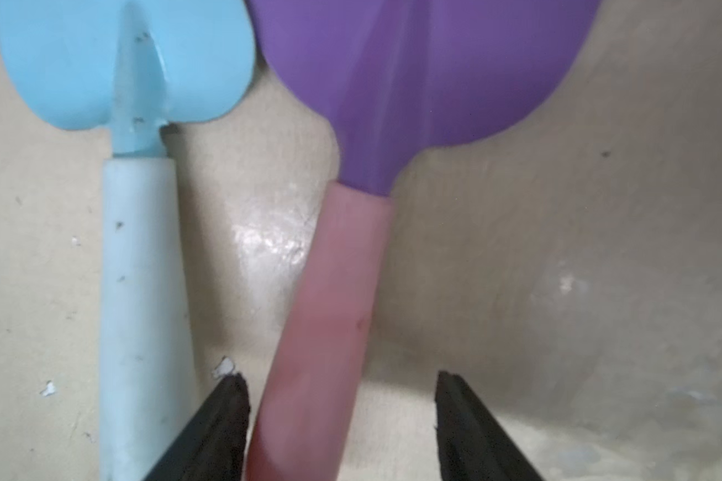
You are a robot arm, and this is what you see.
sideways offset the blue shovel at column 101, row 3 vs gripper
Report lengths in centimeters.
Close to 6.4 cm left.
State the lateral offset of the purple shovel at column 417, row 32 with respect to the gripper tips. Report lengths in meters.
For the purple shovel at column 417, row 32: 0.017 m right.
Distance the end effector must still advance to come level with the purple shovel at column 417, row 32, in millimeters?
Something like 28 mm.
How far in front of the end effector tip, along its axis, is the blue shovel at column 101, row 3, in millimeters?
Still 46 mm.
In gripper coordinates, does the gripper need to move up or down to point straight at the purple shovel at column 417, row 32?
Move the gripper up.
